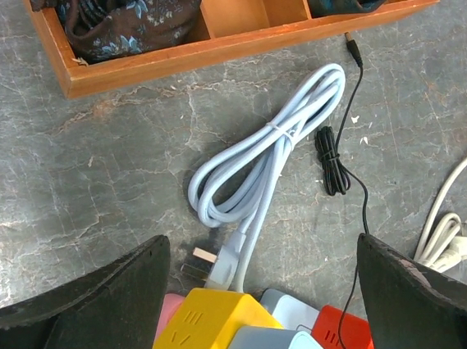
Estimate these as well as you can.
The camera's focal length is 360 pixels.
**Question:** Moving forward 0.03 m along where it's aimed, does the hand stay short of the plug seen at 226,261? (Y/N)
**Answer:** Y

**Question:** distance gripper fingertips→the yellow cube seen at 192,343, in m?
**Answer:** 0.085

**Question:** is the plug seen at 226,261 more right than the gripper fingers
(Y/N)
**Answer:** N

